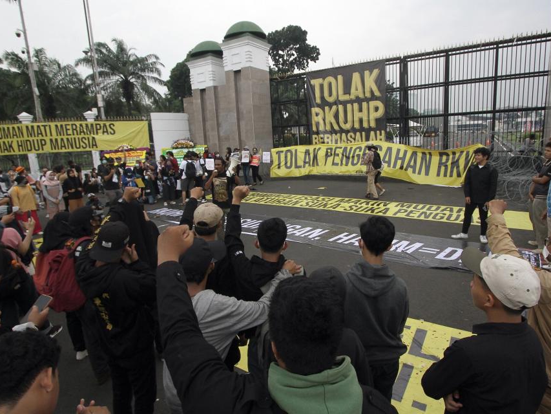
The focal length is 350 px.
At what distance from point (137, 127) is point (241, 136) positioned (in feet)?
15.9

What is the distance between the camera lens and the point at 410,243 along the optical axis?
6.47 m

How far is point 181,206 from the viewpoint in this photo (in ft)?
38.1

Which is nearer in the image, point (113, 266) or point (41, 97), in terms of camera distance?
point (113, 266)

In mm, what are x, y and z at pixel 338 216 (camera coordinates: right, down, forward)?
(1600, 235, 8714)

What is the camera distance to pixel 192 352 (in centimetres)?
112

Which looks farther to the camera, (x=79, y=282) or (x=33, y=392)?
(x=79, y=282)

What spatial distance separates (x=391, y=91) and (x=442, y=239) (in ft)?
28.8

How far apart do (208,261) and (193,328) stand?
68 cm

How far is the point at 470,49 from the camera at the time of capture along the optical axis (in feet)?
39.0

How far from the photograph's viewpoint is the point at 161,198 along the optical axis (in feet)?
44.4

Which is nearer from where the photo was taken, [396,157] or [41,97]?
[396,157]

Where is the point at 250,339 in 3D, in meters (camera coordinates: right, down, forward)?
(-0.14, 0.76, 1.98)

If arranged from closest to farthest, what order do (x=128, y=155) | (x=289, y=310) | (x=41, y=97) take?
(x=289, y=310)
(x=128, y=155)
(x=41, y=97)

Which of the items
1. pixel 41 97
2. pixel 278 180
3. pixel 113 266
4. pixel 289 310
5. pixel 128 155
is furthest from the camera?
pixel 41 97

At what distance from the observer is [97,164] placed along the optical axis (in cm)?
1575

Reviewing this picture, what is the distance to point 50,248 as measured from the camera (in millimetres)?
3456

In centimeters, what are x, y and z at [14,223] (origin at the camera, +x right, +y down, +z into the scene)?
(-437, 27, 579)

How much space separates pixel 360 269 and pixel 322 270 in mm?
278

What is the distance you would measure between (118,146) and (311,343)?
16.4 m

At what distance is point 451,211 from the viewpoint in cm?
849

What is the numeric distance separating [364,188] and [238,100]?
8.29 m

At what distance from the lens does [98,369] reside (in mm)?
3267
